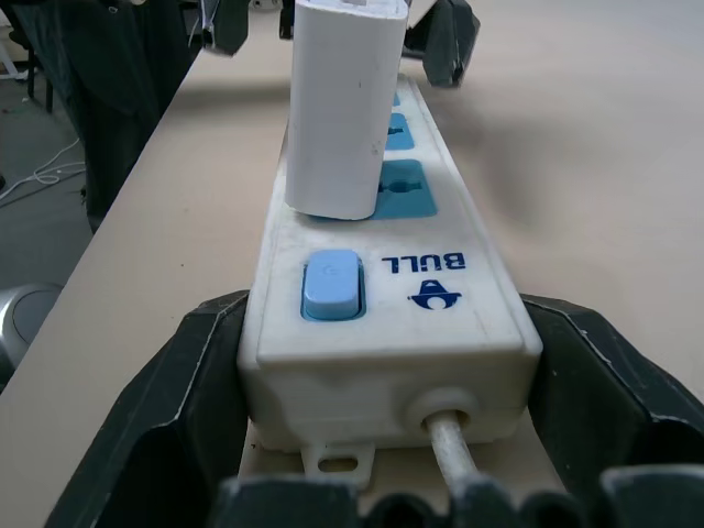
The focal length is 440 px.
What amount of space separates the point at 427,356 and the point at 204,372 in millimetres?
37

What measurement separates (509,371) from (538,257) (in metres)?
0.077

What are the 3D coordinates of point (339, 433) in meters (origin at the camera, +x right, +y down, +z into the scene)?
(-0.001, 0.031, 0.080)

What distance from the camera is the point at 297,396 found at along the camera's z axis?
76 mm

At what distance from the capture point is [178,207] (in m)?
0.173

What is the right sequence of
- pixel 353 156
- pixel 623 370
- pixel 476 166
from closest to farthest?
1. pixel 623 370
2. pixel 353 156
3. pixel 476 166

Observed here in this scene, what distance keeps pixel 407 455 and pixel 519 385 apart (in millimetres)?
30

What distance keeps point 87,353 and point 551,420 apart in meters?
0.113

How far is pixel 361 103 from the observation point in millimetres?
86

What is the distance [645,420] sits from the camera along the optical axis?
0.058 m

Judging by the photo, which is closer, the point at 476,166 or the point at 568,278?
the point at 568,278

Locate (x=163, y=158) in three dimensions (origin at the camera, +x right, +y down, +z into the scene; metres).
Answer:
(-0.088, -0.050, 0.208)

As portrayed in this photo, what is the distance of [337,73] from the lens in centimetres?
8.3

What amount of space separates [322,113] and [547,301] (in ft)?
0.188

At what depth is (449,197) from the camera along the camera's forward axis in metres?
0.111

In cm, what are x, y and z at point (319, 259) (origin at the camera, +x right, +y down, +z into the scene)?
(-0.5, -0.1, 8.6)

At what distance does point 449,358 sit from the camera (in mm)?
75

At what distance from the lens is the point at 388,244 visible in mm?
97

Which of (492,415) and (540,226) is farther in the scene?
(540,226)

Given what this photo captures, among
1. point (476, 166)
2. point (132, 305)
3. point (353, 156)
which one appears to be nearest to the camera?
point (353, 156)

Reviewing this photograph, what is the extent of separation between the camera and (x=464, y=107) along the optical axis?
0.763 ft

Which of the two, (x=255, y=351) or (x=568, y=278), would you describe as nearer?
(x=255, y=351)

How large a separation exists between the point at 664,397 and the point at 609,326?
14 mm
